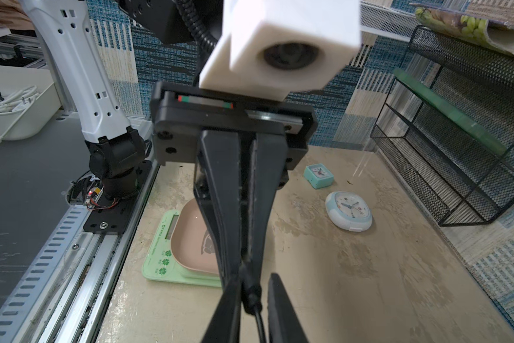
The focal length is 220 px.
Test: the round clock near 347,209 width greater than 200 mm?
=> no
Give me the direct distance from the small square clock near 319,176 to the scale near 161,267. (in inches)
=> 16.8 in
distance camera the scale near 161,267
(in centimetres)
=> 37.2 cm
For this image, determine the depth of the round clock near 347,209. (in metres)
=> 0.531 m
